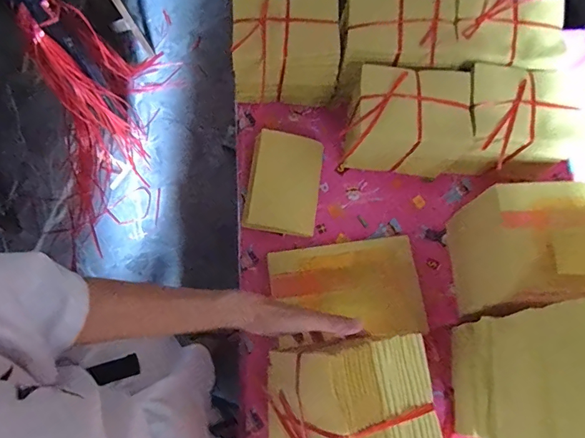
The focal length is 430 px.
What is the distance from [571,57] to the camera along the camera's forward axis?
0.838 metres

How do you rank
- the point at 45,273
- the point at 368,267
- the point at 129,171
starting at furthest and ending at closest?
the point at 129,171 > the point at 368,267 > the point at 45,273

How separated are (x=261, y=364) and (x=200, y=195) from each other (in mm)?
949

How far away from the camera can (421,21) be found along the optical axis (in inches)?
27.23

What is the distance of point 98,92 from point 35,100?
427 millimetres

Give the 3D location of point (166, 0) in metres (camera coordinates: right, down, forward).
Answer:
(-0.489, -0.837, 1.687)

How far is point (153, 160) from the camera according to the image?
1525mm

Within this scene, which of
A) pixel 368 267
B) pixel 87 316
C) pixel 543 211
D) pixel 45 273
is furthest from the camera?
pixel 368 267

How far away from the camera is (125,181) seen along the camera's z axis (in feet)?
4.862

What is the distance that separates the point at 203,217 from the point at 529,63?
3.420ft

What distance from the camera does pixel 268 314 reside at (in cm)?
45.6

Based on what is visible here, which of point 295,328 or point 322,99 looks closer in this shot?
point 295,328

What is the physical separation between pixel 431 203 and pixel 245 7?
432mm

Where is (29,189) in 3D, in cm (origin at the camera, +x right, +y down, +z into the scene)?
(-91.4, -10.2, 144.1)

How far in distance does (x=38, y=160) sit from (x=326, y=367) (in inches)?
56.49

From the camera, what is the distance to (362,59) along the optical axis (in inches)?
27.20

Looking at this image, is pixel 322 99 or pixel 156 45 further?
pixel 156 45

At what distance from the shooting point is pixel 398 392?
0.455 meters

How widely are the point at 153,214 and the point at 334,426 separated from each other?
119.9cm

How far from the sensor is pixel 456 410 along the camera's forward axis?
2.061 feet

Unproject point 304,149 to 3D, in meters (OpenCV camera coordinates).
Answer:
(0.018, -0.114, 0.729)

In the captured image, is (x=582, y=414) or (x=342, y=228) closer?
(x=582, y=414)

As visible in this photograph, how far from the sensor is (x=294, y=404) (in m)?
0.459
